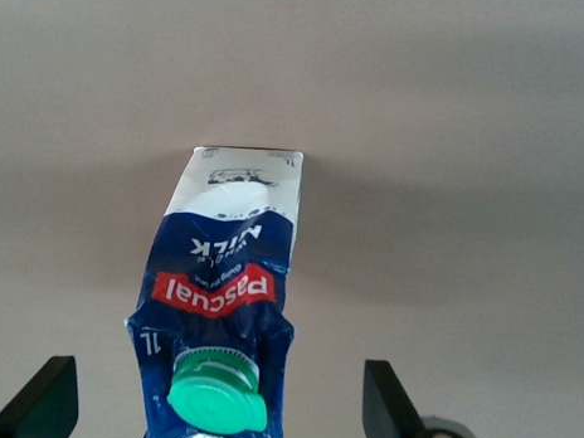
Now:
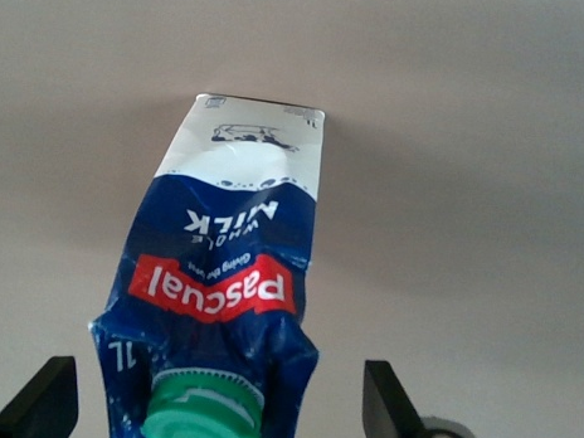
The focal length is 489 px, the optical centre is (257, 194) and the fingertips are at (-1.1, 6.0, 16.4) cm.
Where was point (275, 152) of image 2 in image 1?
[259, 188]
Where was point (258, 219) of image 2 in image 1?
[246, 239]
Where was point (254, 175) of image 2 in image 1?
[243, 207]
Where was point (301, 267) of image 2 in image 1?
[281, 272]
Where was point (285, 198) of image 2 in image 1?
[267, 222]
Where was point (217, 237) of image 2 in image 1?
[216, 256]
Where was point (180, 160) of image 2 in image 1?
[184, 201]
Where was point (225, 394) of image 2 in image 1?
[228, 364]
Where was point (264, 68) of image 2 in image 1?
[249, 121]
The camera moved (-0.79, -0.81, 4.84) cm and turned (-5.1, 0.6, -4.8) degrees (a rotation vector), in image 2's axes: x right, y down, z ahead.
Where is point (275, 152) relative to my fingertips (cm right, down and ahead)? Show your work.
In image 1: (259, 188)
Lens distortion: small
Without the rotation = (259, 188) rotated by (5.1, -0.6, 4.8) degrees = (256, 144)
Disparity in x = 256 − 275 = -19 px
Pixels from centre = 256 − 257 = -1 px
Depth = (focal length × move right − pixels from centre × move ahead) ÷ disparity = (489 × (-0.79) − (-1) × 4.84) ÷ (-19) = (-386.31 − (-4.84)) ÷ (-19) = -381.47 ÷ (-19) = 20.1 cm
Right of the camera = (x − centre x) × depth ÷ focal length = (275 − 257) × 20.1 ÷ 489 = 0.7 cm
Down from the camera = (y − centre y) × depth ÷ focal length = (152 − 194) × 20.1 ÷ 489 = -1.7 cm
Offset = (right, down, depth) − fingertips = (0.7, -1.7, 20.1) − (-1.1, 6.0, 16.4) = (1.8, -7.7, 3.7) cm
Would closing now pinch that exact spot? no
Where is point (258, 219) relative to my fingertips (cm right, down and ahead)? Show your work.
In image 1: (246, 239)
Lens distortion: small
Without the rotation = (246, 239) rotated by (5.1, -0.6, 4.8) degrees = (239, 194)
Disparity in y = 194 − 219 = -25 px
Pixels from centre = 194 − 194 = 0 px
Depth = (focal length × move down − pixels from centre × move ahead) ÷ disparity = (489 × (-0.81) − 0 × 4.84) ÷ (-25) = (-396.09 − 0) ÷ (-25) = -396.09 ÷ (-25) = 15.8 cm
Right of the camera = (x − centre x) × depth ÷ focal length = (258 − 257) × 15.8 ÷ 489 = 0.0 cm
Down from the camera = (y − centre y) × depth ÷ focal length = (219 − 194) × 15.8 ÷ 489 = 0.8 cm
Offset = (right, down, depth) − fingertips = (0.0, 0.8, 15.8) − (-1.1, 6.0, 16.4) = (1.1, -5.2, -0.6) cm
Would closing now pinch that exact spot? no
